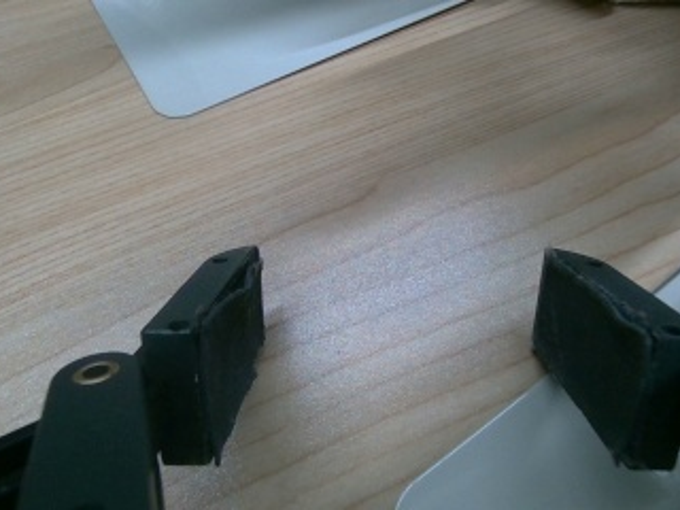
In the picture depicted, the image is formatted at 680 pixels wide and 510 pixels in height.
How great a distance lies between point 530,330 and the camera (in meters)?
0.11

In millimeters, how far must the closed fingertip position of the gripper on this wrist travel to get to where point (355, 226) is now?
20

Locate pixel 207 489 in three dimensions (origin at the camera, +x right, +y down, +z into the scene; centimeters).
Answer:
(-2.6, 4.6, 9.2)

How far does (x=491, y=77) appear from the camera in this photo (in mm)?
150

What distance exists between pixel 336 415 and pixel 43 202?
0.10 m

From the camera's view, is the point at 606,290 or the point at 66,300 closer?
the point at 606,290

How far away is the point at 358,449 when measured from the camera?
0.09 m

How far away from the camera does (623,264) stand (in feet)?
0.37

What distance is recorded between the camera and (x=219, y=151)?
5.35 inches

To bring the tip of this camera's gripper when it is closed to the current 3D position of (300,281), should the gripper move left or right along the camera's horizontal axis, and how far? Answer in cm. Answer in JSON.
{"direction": "left", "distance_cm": 2.3}

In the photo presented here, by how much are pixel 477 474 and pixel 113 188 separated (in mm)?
117

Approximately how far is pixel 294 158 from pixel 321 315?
0.163 feet

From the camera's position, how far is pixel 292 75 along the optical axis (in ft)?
0.50

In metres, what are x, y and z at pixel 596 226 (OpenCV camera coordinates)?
(0.068, -0.008, 0.120)

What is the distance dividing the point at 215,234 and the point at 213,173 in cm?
2.1

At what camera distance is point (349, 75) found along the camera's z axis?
15.1cm

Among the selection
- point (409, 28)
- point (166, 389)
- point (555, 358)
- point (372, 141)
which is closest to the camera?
point (166, 389)

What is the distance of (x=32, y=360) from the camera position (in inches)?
4.17

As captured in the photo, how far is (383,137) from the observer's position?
13.7 centimetres

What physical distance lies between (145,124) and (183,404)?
10.4 cm

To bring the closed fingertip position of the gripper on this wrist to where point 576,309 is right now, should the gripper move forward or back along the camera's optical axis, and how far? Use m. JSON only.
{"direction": "back", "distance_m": 0.035}

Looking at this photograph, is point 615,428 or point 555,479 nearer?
point 615,428

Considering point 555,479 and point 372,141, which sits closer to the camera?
point 555,479

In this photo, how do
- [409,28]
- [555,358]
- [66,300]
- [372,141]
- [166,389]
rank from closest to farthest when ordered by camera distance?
[166,389]
[555,358]
[66,300]
[372,141]
[409,28]

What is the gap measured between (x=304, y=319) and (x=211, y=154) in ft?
0.20

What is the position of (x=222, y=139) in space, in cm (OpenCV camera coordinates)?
(-3.5, -3.5, 13.9)

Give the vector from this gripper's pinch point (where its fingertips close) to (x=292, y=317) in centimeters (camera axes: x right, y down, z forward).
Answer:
(-2.5, 0.7, -0.4)
